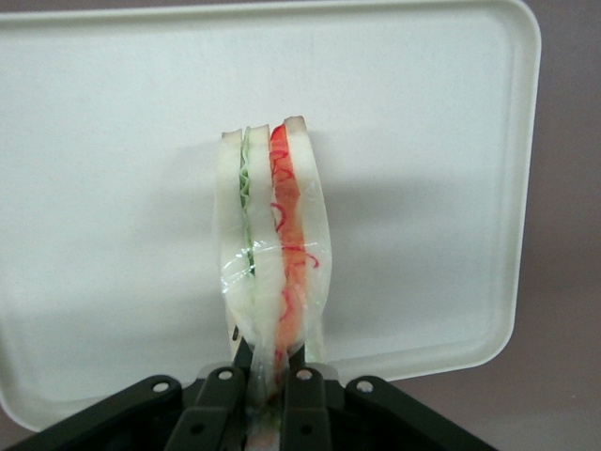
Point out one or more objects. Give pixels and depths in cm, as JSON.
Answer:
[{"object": "sandwich", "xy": [269, 255], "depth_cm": 13.4}, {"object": "tray", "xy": [423, 141], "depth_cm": 24.7}]

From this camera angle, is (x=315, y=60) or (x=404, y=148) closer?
(x=315, y=60)

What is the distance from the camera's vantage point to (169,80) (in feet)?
0.71

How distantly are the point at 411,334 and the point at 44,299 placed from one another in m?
0.27

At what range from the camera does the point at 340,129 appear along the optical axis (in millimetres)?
238

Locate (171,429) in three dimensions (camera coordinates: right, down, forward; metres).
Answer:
(-0.039, 0.058, 0.106)

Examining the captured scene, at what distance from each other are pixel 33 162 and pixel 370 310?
0.801 ft

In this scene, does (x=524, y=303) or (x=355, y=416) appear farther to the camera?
(x=524, y=303)

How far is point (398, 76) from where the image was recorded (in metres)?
0.23

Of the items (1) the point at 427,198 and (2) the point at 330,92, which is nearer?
(2) the point at 330,92

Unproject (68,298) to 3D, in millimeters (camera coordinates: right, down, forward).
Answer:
(-158, 46, 243)

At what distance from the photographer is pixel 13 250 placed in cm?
23.0

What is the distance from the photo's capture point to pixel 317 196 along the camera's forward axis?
14.6 cm

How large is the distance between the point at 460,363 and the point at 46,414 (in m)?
0.32

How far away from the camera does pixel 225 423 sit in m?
0.09

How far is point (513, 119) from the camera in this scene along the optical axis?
0.25 metres

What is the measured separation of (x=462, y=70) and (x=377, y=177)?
0.287 feet

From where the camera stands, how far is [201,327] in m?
0.26
